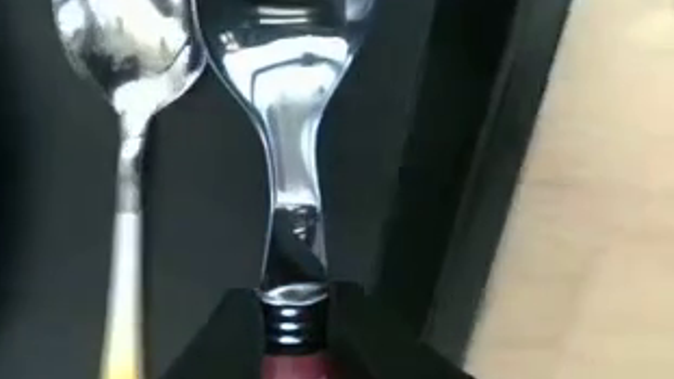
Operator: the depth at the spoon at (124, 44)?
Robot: Approximately 5.1 in
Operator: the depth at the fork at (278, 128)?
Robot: Approximately 3.8 in
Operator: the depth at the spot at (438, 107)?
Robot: Approximately 6.3 in
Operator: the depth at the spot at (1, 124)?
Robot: Approximately 6.4 in
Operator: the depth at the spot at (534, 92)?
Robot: Approximately 6.2 in
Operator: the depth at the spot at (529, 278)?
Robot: Approximately 6.7 in
